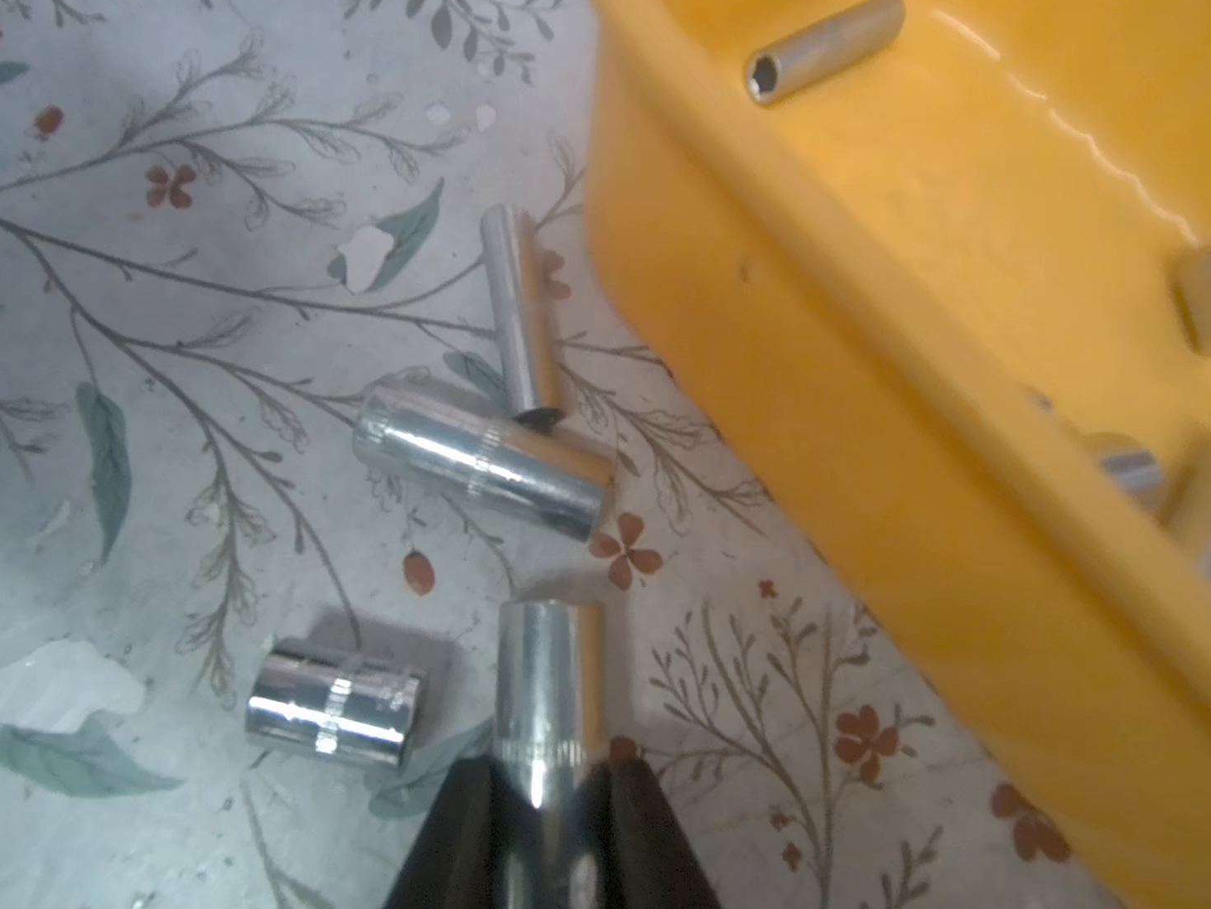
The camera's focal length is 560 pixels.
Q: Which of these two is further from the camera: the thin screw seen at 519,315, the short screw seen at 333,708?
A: I think the thin screw.
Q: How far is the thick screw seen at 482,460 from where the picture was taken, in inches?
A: The depth is 4.1 in.
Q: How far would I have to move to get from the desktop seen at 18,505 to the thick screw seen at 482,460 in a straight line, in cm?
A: Somewhere around 9.2 cm.
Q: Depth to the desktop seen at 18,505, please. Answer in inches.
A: It's roughly 4.3 in from the lens.
